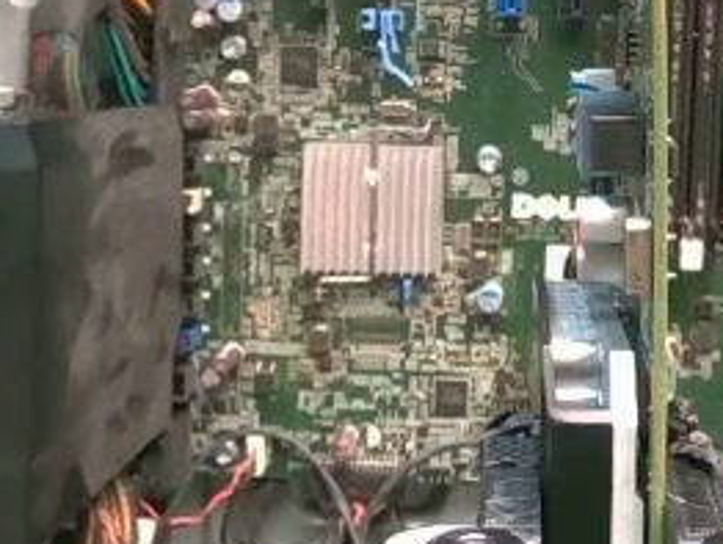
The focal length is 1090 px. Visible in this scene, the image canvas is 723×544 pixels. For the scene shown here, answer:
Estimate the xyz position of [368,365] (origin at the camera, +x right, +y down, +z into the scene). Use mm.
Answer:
(3, 30, 364)

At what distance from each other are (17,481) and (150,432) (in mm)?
78

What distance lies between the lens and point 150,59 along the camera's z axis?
33.1cm

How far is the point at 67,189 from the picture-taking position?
26.1 centimetres

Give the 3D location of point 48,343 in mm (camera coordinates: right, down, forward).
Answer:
(-68, 15, 259)

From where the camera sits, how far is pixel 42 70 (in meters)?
0.29

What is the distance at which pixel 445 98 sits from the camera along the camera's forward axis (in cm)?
34.4

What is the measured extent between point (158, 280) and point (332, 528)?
0.11m

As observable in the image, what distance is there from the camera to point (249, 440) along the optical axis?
14.62 inches

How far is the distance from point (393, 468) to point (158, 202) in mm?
118

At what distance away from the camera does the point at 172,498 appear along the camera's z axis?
36.7 cm

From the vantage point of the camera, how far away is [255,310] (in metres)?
0.37

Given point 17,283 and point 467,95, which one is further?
point 467,95

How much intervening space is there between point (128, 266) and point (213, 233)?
0.212 ft

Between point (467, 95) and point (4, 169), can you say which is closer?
point (4, 169)

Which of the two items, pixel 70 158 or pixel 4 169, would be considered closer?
pixel 4 169

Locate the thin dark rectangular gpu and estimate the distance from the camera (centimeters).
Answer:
(594, 520), 13.3 centimeters

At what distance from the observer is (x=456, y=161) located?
1.139 ft
